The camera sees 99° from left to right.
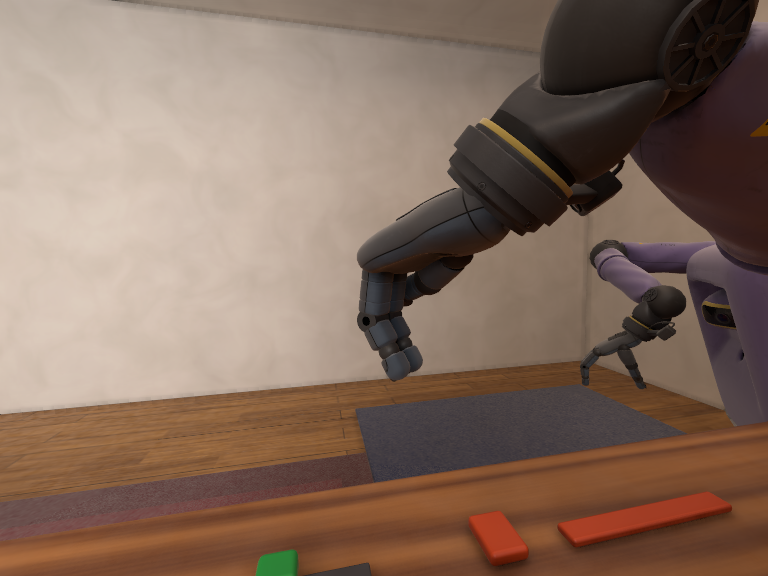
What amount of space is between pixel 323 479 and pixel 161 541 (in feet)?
4.702

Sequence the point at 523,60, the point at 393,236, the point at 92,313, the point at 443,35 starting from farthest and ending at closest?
the point at 523,60, the point at 443,35, the point at 92,313, the point at 393,236

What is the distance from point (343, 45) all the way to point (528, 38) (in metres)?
1.602

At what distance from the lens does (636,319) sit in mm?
706

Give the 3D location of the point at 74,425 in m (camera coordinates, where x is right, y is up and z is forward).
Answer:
(-2.081, -0.925, 2.198)

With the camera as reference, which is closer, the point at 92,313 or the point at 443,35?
the point at 92,313

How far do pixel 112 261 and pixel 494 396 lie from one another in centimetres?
305.1

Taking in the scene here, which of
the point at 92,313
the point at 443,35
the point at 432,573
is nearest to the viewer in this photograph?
the point at 432,573

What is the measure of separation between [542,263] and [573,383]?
113.3cm

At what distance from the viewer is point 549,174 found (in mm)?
142

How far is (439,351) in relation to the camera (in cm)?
304.1

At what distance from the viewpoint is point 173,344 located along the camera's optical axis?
101.70 inches

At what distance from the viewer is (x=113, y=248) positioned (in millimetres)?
2454

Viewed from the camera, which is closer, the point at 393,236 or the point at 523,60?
the point at 393,236

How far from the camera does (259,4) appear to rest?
2.404 metres

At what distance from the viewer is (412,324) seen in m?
2.969

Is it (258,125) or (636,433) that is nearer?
(636,433)

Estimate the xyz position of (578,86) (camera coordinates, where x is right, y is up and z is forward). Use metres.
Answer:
(0.080, 0.083, 0.135)

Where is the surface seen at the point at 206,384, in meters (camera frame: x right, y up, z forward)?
(-1.441, -0.783, 2.654)

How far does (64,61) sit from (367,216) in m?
2.389

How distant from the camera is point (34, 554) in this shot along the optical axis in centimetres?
28.7

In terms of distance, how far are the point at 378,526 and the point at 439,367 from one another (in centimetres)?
284.0

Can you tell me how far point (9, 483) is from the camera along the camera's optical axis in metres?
1.614
